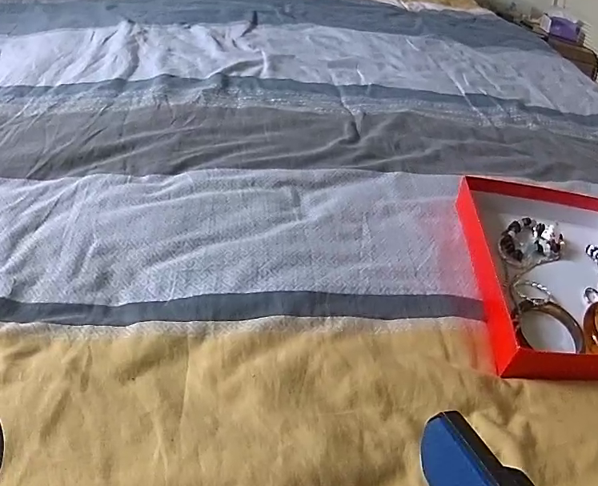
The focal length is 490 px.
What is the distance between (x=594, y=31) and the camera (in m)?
1.68

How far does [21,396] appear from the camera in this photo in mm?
272

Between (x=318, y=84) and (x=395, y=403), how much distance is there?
0.53 metres

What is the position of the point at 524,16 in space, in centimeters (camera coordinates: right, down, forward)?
(104.5, -100.0, 188.2)

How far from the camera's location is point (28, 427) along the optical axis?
25.6 cm

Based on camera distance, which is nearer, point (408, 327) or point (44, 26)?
point (408, 327)

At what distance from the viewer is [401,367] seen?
13.11 inches

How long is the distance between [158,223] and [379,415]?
250 millimetres

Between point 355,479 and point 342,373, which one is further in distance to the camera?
point 342,373

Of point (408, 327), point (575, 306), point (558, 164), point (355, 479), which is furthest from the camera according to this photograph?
point (558, 164)

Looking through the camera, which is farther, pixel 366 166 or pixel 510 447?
pixel 366 166

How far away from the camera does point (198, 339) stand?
1.093 ft

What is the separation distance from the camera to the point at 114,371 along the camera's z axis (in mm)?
302

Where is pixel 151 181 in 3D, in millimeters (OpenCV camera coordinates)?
(-145, -63, 475)

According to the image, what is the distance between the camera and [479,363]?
348 millimetres

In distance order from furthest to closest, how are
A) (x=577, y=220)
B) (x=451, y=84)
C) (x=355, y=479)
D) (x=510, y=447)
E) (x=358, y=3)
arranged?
(x=358, y=3)
(x=451, y=84)
(x=577, y=220)
(x=510, y=447)
(x=355, y=479)

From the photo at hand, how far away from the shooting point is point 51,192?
0.45 meters

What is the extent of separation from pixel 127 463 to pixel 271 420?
0.09 metres

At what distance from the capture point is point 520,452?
0.29 metres

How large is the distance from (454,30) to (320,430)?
3.652 ft

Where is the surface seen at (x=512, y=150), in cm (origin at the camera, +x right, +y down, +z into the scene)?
(29.2, -12.5, 61.7)

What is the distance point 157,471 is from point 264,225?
0.809 ft

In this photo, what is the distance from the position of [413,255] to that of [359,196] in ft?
0.30
